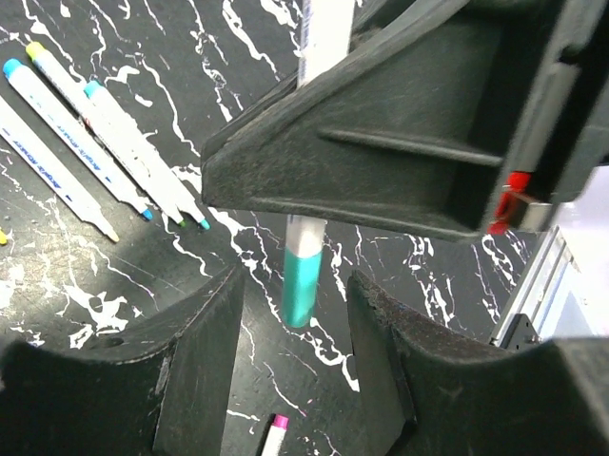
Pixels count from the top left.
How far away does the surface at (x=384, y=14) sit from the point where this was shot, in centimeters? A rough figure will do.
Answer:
11
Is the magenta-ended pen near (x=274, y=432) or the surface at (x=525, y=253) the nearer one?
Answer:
magenta-ended pen near (x=274, y=432)
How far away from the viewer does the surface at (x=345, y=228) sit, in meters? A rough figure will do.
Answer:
0.33
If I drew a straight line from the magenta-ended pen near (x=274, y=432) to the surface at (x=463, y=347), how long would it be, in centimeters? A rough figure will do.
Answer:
21
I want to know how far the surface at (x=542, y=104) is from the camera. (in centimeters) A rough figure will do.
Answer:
9
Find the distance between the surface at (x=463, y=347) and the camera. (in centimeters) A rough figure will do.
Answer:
7
